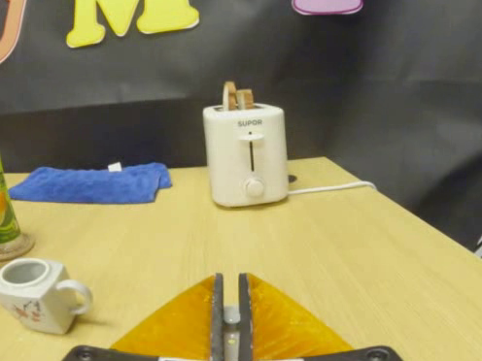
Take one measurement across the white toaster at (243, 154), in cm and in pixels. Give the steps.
Actual size ~ 12.6 cm
Edge pixels: (206, 157), (285, 152)
Apparent size = sqrt((285 - 206)**2 + (157 - 152)**2) = 79 px
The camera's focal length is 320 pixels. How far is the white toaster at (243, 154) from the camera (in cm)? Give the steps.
Distance = focal length * actual size / apparent size = 320 * 12.6 / 79 = 51.0 cm
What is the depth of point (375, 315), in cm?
21.8
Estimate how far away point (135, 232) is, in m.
0.437
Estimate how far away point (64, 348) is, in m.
0.188
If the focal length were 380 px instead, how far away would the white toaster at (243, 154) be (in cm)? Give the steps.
Distance = focal length * actual size / apparent size = 380 * 12.6 / 79 = 60.6 cm
